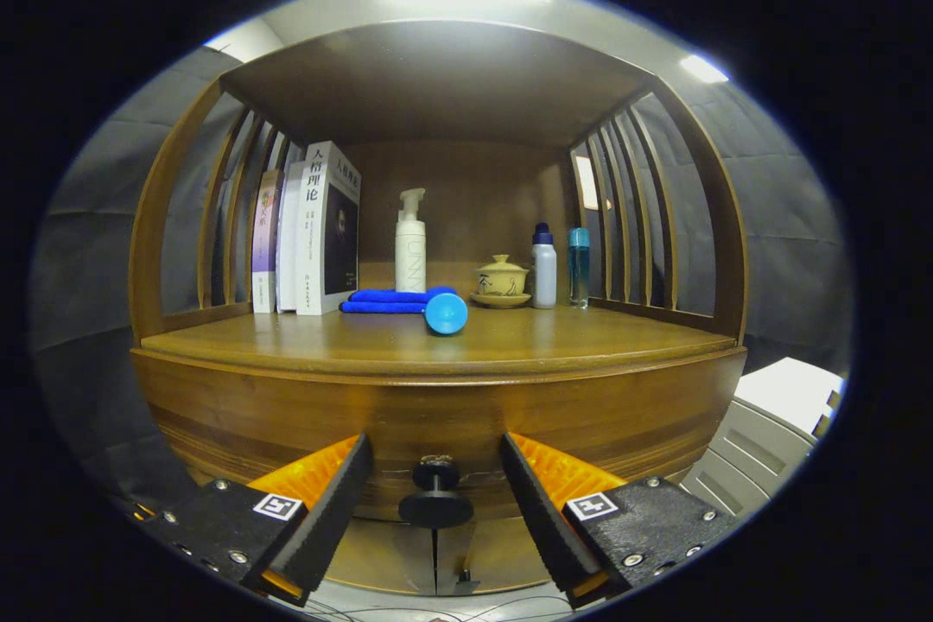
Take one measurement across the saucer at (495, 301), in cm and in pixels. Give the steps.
Real span ≈ 7.5 cm
Opposite edges: (473, 299), (526, 301)
Span in the image = √((526 - 473)² + (301 - 299)²) = 53 px
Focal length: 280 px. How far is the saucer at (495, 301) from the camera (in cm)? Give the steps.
Depth = focal length · real span / span in the image = 280 · 7.5 / 53 = 39.6 cm
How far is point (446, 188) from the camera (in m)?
0.464
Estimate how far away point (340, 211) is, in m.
0.366
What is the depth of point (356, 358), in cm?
14.5
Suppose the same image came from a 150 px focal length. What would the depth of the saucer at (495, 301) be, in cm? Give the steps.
Depth = focal length · real span / span in the image = 150 · 7.5 / 53 = 21.2 cm
